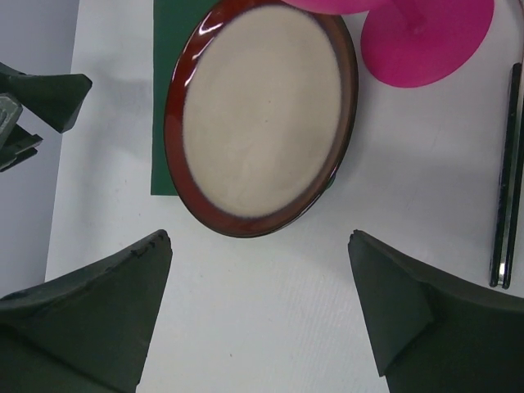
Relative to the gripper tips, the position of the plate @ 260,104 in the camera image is higher.
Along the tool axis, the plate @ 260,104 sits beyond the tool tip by 14.2cm.
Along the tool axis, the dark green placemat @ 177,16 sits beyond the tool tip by 28.7cm.
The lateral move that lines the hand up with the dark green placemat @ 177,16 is 9.2cm to the left.
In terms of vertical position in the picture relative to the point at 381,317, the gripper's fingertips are further up.
